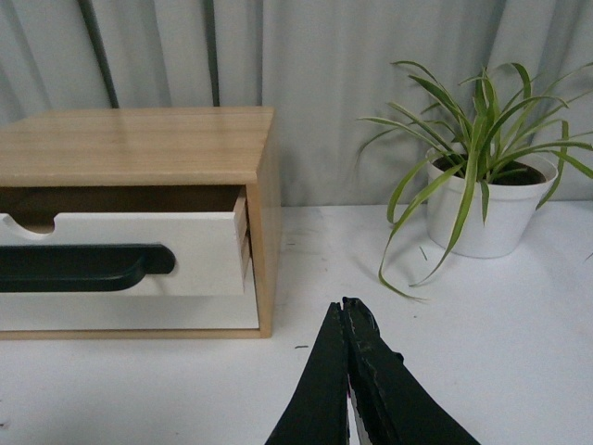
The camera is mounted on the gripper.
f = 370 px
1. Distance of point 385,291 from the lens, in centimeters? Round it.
About 50 cm
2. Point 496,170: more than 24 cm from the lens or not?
Yes
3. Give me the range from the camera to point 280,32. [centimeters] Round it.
About 52 cm
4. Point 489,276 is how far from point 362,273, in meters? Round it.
About 0.18 m
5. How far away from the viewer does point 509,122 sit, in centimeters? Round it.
About 54 cm
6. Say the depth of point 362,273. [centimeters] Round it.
About 54 cm
